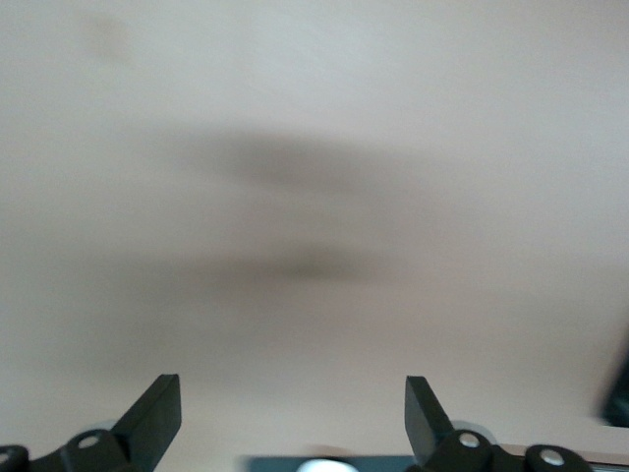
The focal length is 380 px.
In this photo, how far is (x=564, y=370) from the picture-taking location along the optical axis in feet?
1.344

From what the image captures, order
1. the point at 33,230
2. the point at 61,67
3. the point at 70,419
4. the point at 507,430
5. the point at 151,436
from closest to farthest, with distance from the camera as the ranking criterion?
the point at 151,436 < the point at 61,67 < the point at 33,230 < the point at 70,419 < the point at 507,430

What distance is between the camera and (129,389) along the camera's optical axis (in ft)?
1.261

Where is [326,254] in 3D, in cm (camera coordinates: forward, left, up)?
(34.5, -0.8, -1.3)

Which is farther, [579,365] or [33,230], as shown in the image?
[579,365]

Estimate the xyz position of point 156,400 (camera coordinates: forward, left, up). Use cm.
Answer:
(12.9, 5.5, -5.5)

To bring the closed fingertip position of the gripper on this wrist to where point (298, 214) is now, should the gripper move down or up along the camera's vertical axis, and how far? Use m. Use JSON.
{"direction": "up", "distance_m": 0.084}

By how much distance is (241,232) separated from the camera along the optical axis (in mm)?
333

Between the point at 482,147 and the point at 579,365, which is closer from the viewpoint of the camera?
the point at 482,147

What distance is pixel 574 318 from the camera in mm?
386

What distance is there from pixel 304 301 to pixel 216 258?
0.296 feet

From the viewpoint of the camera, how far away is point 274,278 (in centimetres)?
35.0

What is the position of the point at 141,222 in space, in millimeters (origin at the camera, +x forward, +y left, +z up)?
(324, 151, 15)

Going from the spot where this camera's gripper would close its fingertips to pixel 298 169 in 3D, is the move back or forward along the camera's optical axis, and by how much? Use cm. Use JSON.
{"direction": "forward", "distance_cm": 15.2}

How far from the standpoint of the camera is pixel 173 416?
14.3cm

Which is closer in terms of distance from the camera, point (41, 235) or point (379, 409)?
point (41, 235)

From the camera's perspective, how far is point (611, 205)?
13.53 inches

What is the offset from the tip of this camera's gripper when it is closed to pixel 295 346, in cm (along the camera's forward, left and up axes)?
(21.4, 1.2, -4.3)

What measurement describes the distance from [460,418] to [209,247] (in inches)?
13.14

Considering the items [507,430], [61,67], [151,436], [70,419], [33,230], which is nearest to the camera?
[151,436]

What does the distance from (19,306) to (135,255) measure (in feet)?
0.399

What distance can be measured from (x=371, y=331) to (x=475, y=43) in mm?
266

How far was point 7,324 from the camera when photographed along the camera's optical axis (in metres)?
0.350

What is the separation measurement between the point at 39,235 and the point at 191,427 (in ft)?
0.800

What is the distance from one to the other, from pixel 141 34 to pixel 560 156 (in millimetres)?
350

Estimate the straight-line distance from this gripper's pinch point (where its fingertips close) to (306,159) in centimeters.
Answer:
19.7

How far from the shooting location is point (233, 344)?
1.223 feet
